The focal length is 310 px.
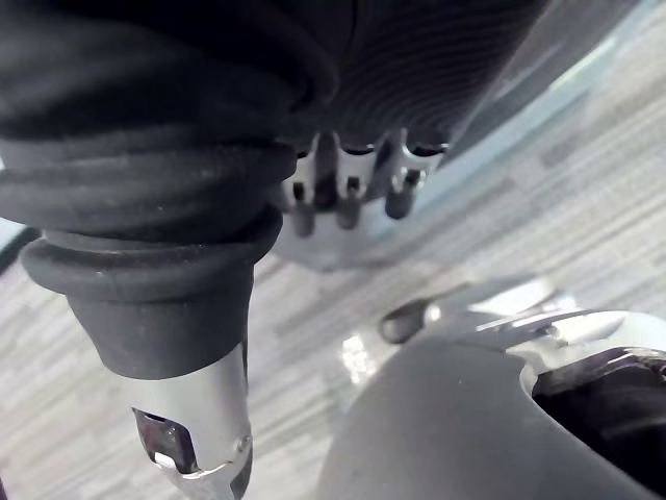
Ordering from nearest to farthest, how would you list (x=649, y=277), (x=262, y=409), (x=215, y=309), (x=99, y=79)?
(x=99, y=79)
(x=215, y=309)
(x=649, y=277)
(x=262, y=409)

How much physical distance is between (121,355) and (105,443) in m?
0.99

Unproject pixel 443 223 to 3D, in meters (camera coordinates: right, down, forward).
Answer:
(0.210, -0.070, 0.551)

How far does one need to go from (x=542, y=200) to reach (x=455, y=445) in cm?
50.7

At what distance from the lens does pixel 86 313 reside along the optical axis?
58 mm

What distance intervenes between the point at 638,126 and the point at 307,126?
2.192 feet

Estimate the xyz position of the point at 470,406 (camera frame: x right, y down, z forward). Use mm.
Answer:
(75, 73, 160)

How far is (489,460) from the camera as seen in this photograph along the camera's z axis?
0.419ft

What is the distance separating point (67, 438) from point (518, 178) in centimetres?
122.6

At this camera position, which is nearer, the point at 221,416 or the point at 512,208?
the point at 221,416

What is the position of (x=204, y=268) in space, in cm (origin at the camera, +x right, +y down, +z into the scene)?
(-2.1, 0.1, 5.5)

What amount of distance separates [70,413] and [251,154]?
111.6 centimetres

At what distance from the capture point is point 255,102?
1.87 inches

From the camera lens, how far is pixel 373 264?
0.59m

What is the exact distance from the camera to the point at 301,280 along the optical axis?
645mm

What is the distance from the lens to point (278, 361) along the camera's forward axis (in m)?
0.66

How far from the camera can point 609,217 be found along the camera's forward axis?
483mm

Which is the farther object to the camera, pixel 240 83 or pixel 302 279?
pixel 302 279

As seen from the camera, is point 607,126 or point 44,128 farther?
point 607,126

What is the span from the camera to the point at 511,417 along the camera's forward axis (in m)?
0.15

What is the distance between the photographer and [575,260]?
49.4cm

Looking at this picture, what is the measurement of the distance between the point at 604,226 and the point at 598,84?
0.23 metres

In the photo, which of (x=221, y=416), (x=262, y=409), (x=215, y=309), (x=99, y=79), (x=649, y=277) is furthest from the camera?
(x=262, y=409)
